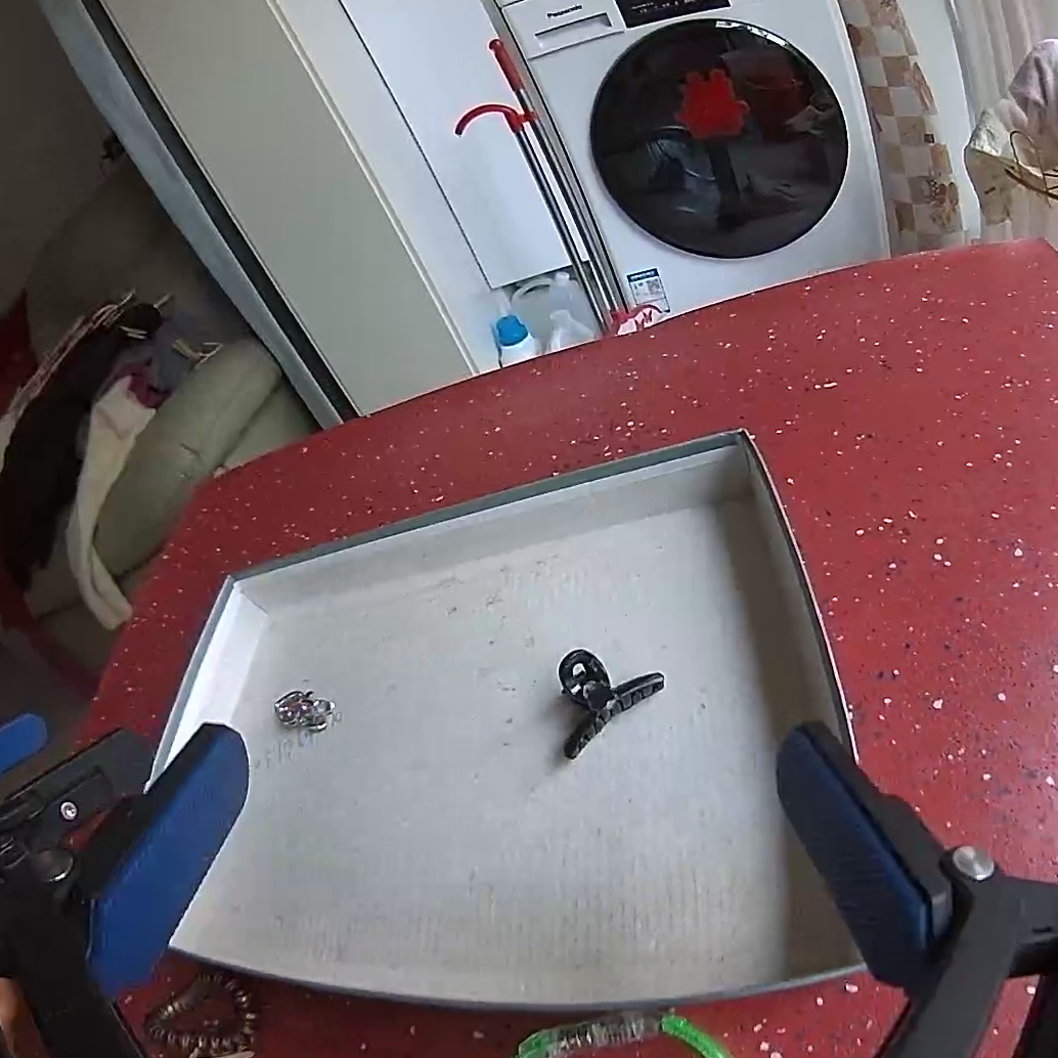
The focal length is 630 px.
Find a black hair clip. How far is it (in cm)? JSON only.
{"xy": [586, 680], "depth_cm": 22.5}
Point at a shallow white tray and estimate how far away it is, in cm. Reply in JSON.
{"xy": [427, 851], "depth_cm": 21.6}
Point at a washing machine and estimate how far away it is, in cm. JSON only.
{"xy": [700, 89], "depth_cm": 87.0}
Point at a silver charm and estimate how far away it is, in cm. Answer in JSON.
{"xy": [297, 708], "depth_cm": 28.5}
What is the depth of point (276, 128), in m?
0.771
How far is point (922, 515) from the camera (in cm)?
22.6
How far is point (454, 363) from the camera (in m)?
1.093
